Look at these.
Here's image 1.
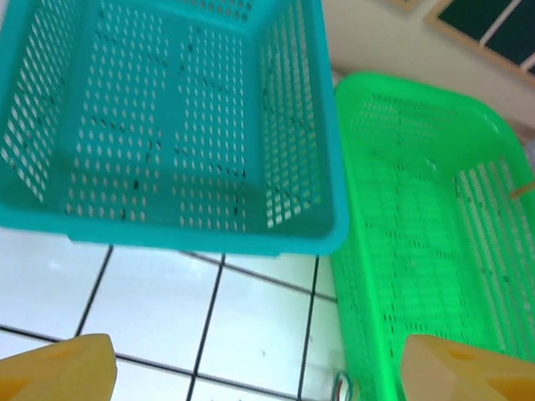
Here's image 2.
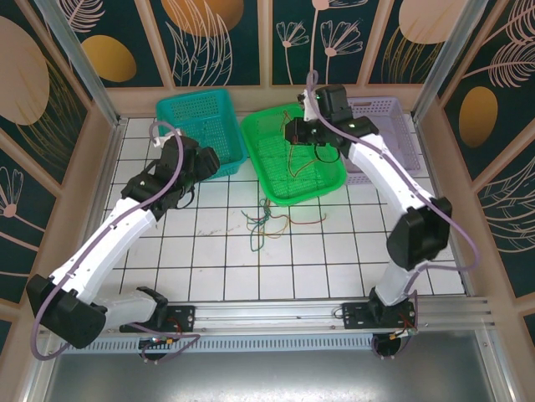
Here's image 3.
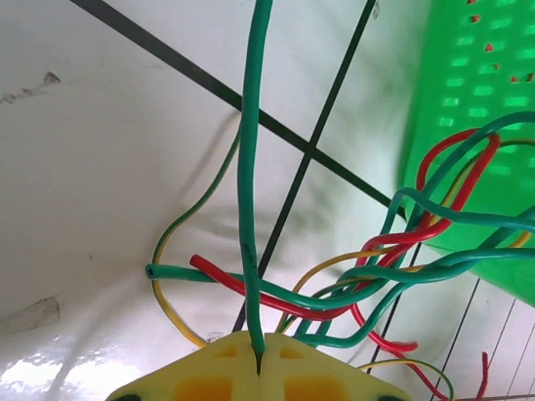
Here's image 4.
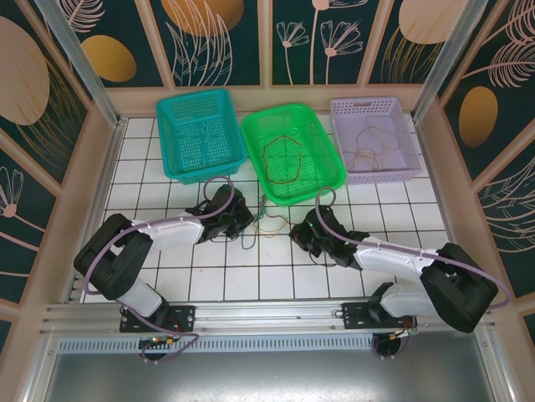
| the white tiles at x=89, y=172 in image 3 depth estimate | 0.089 metres |
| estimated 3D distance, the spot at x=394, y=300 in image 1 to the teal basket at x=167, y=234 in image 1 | 0.285 metres |
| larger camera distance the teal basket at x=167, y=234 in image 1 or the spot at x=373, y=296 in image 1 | the spot at x=373, y=296 in image 1 |
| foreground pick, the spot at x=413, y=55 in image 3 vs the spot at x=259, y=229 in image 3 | the spot at x=259, y=229 in image 3 |
